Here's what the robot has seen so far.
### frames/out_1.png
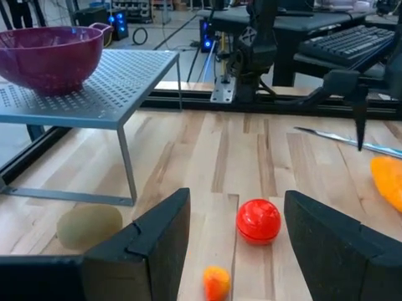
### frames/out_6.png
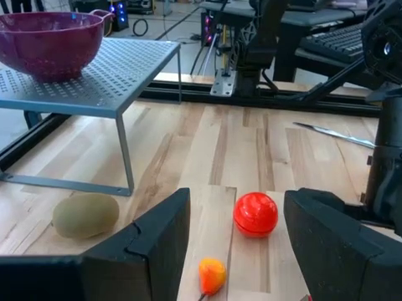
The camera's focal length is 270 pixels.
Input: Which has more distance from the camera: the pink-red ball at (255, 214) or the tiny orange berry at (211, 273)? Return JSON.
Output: {"estimate": "pink-red ball"}
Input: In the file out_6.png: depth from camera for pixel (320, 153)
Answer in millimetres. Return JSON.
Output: {"estimate_mm": 475}
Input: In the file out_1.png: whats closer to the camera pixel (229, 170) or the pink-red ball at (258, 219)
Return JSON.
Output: {"estimate": "pink-red ball at (258, 219)"}
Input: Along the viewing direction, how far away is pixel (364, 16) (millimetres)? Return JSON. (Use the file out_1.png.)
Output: {"estimate_mm": 1029}
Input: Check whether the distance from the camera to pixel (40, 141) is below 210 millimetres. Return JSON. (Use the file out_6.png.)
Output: {"estimate": false}
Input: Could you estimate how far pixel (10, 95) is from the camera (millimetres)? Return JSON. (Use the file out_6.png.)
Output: {"estimate_mm": 334}
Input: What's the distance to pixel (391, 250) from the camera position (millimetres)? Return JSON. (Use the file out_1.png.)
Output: {"estimate_mm": 58}
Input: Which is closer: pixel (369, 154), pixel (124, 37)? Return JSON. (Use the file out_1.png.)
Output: {"estimate": "pixel (369, 154)"}
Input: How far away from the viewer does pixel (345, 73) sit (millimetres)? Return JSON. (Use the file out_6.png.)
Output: {"estimate_mm": 552}
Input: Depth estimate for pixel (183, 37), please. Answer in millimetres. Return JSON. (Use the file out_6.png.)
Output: {"estimate_mm": 4195}
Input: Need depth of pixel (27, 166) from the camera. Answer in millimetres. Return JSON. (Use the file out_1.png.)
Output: {"estimate_mm": 470}
